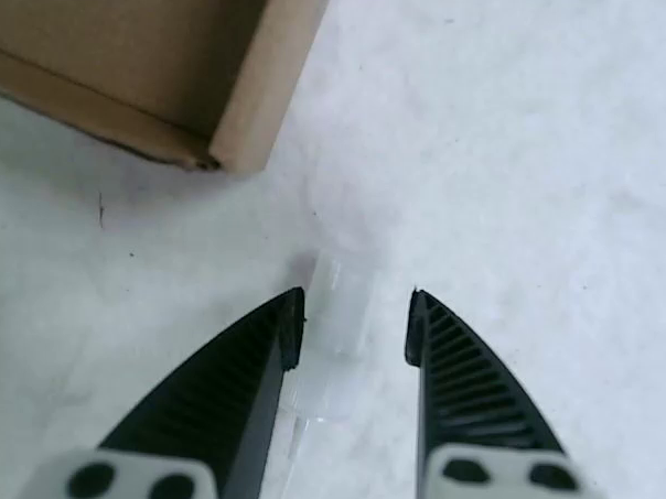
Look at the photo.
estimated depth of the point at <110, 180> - 5 inches.
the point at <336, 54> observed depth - 5 inches.
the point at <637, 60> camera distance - 6 inches.
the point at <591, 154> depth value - 6 inches.
